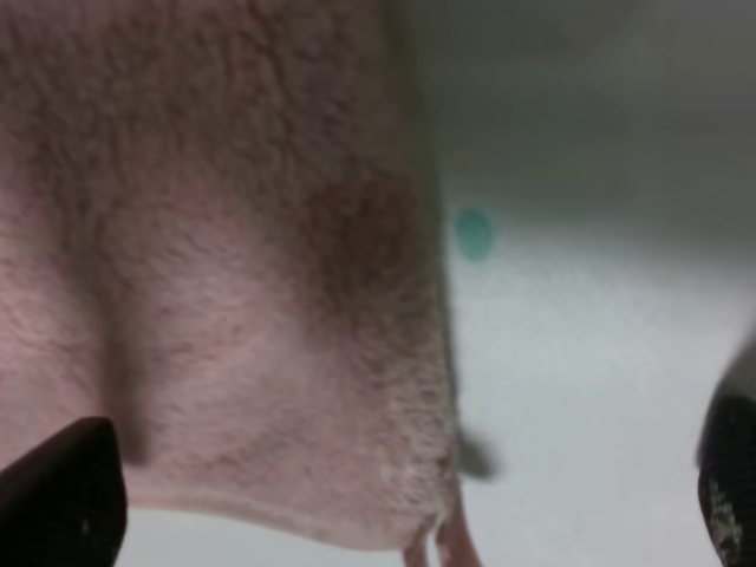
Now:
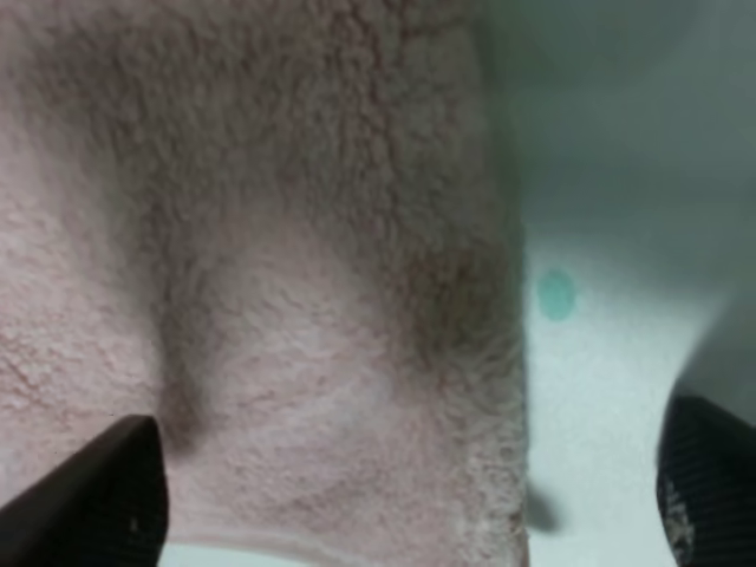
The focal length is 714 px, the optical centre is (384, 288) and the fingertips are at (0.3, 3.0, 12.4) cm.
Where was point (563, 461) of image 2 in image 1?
[493, 406]
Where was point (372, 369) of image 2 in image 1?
[284, 314]
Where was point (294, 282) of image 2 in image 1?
[198, 226]
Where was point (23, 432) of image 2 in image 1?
out of view
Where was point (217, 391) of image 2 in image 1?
[129, 346]
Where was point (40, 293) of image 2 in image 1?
out of view
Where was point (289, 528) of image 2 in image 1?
[217, 485]
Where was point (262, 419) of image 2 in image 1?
[181, 374]
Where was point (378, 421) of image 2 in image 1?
[295, 368]
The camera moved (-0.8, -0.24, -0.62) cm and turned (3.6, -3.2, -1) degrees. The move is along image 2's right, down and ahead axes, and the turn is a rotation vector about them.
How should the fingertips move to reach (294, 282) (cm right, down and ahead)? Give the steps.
Same point in image 1: (198, 226)
Lens distortion: small
With the camera's turn undone = (198, 226) rotated by (-3.6, 3.2, 1) degrees = (241, 269)
Shift in x = 241 − 294 = -53 px
Pixels from centre = 241 − 384 = -143 px
Depth = (focal length × move right − pixels from centre × move ahead) / shift = (714 × (-0.8) − (-143) × (-0.62)) / (-53) = (-571.2 − 88.66) / (-53) = -659.86 / (-53) = 12.5 cm
Right of the camera = (x − centre x) × depth / focal length = (294 − 384) × 12.5 / 714 = -1.6 cm
Down from the camera = (y − centre y) × depth / focal length = (282 − 288) × 12.5 / 714 = -0.1 cm
Offset = (right, down, depth) − fingertips = (-1.6, -0.1, 12.5) − (0.3, 3.0, 12.4) = (-1.9, -3.1, 0.1) cm
Between the fingers? no
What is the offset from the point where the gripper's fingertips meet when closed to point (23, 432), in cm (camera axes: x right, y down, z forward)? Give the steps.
Same point in image 1: out of view, so can't triangulate
Depth ≈ 16.5 cm
Right of the camera = (x − centre x) × depth / focal length = (23 − 384) × 16.5 / 714 = -8.3 cm
Down from the camera = (y − centre y) × depth / focal length = (432 − 288) × 16.5 / 714 = 3.3 cm
Offset = (right, down, depth) − fingertips = (-8.3, 3.3, 16.5) − (0.3, 3.0, 12.4) = (-8.6, 0.3, 4.1) cm
Between the fingers? no
